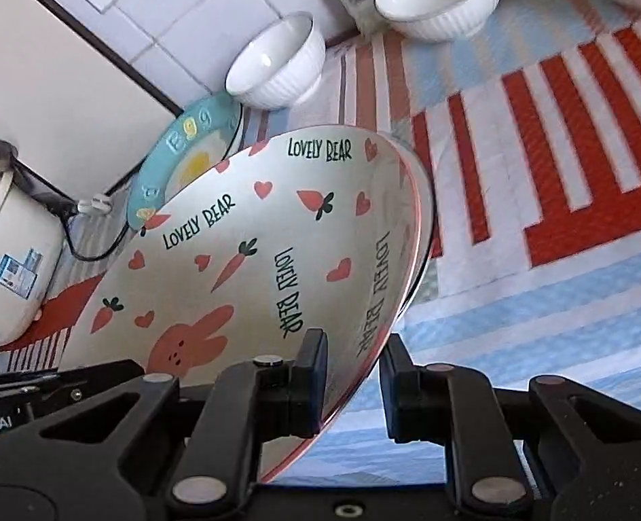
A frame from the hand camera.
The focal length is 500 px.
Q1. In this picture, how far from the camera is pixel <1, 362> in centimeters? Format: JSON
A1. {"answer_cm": 72.0}

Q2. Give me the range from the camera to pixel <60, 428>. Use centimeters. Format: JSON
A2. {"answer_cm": 7.4}

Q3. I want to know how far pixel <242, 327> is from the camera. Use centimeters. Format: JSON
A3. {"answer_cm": 20.3}

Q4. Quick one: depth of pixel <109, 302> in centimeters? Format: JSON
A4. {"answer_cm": 24.1}

